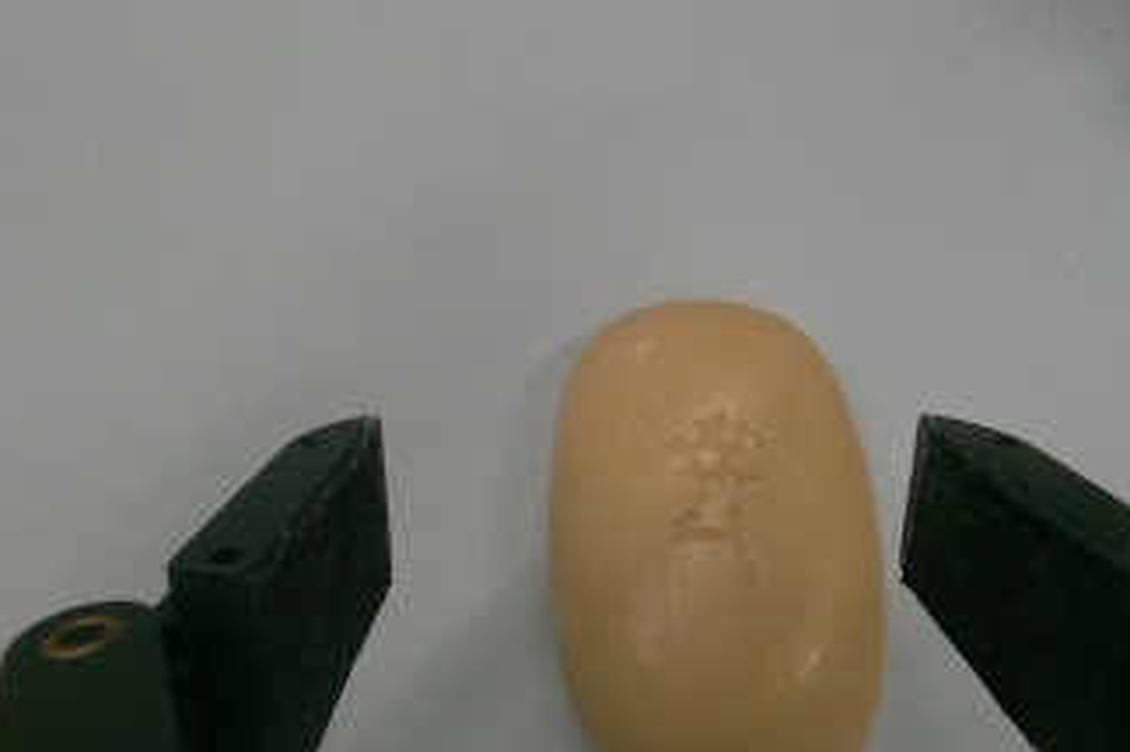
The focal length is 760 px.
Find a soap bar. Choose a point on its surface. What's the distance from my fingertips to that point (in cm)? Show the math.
Where the fingertips would meet: at (631, 470), depth ≈ 11.4 cm
Soap bar: at (718, 554), depth ≈ 12.6 cm
Forward = object depth - fingertip depth = 12.6 - 11.4 = 1.2 cm
Right of the fingertips ≈ 1.6 cm
Down from the fingertips ≈ 1.5 cm
Distance = √(forward² + right² + down²) = √(1.2² + 1.6² + 1.5²) = 2.5 cm
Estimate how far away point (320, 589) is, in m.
0.079
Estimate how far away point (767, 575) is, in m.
0.124
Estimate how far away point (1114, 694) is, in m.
0.068
